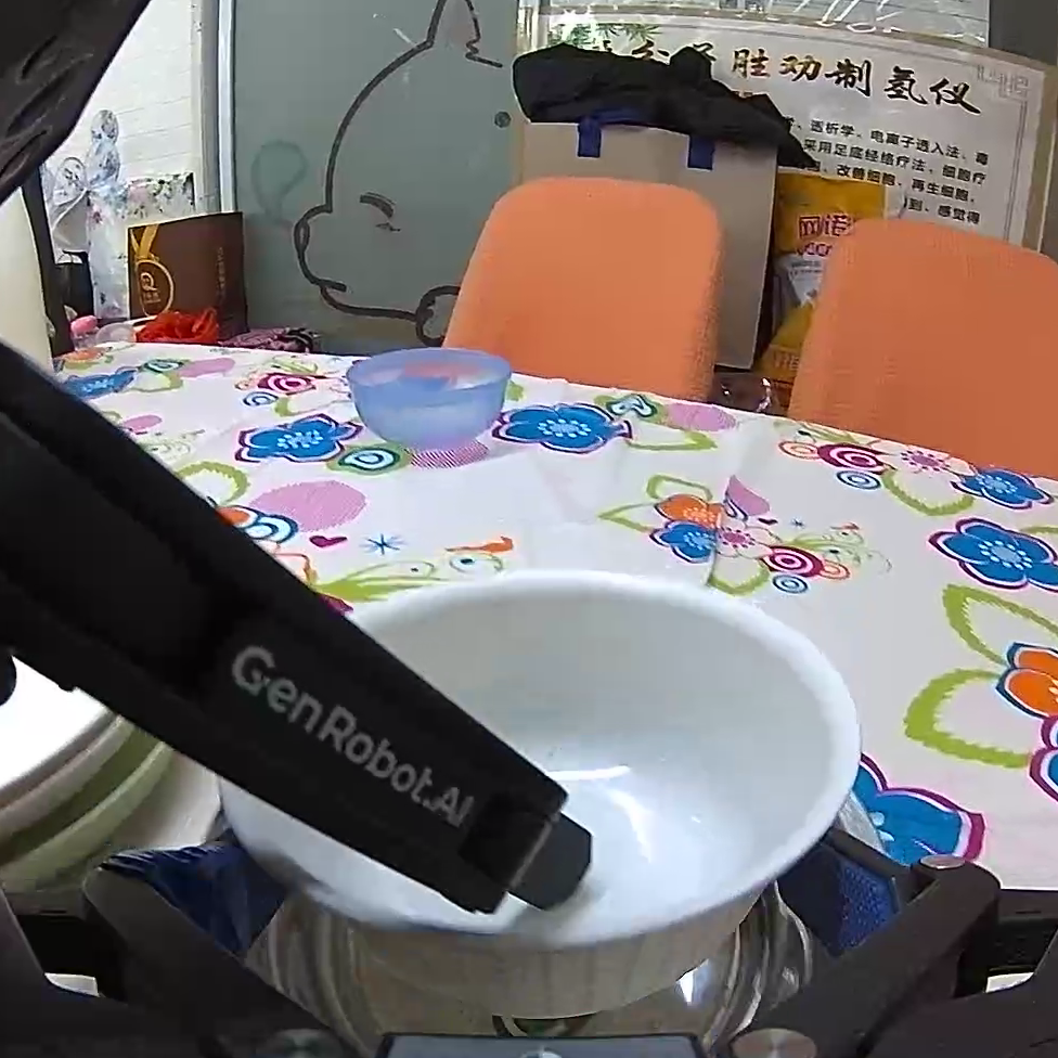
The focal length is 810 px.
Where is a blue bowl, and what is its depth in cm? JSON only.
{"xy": [426, 400], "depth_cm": 42.8}
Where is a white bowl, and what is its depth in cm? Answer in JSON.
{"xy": [697, 694], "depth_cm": 15.3}
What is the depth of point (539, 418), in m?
0.519
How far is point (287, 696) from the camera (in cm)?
6.5
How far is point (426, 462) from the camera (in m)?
0.451
